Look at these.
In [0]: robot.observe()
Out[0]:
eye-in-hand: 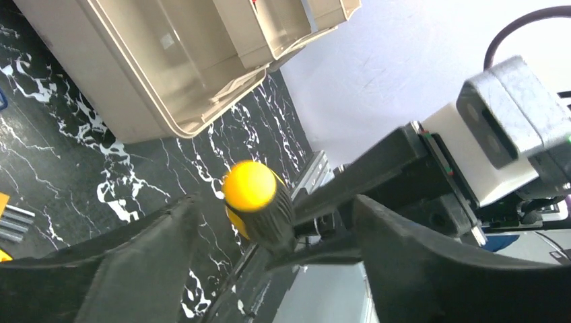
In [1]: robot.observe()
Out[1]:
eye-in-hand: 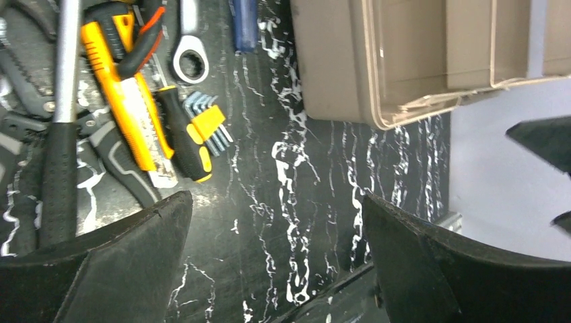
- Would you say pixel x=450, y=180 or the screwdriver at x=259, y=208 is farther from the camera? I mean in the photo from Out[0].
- pixel x=450, y=180
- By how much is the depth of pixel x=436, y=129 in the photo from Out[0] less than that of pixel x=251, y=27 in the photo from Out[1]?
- 10.9 cm
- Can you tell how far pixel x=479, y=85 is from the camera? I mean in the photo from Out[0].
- 12.7 cm
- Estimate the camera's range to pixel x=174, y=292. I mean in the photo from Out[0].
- 11.5 cm
